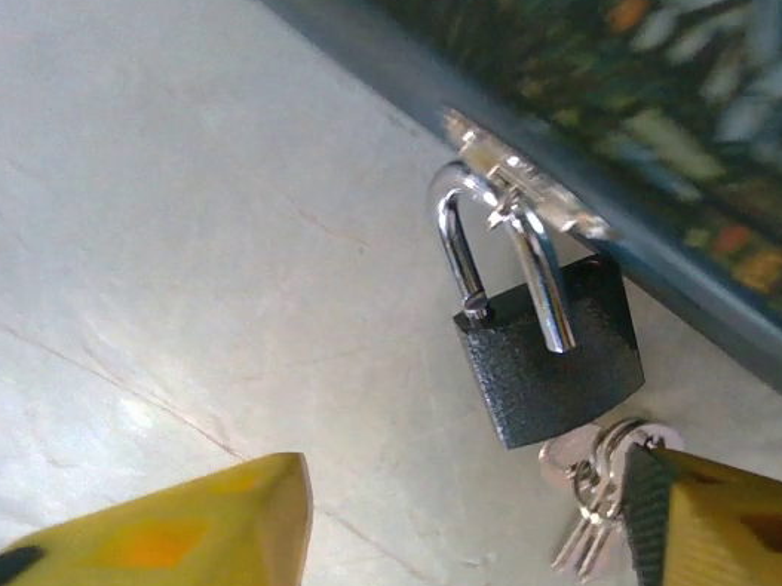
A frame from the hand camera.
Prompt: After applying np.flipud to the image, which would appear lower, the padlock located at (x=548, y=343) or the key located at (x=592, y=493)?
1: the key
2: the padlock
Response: 2

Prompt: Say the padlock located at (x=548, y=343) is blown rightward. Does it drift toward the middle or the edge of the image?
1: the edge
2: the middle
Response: 1

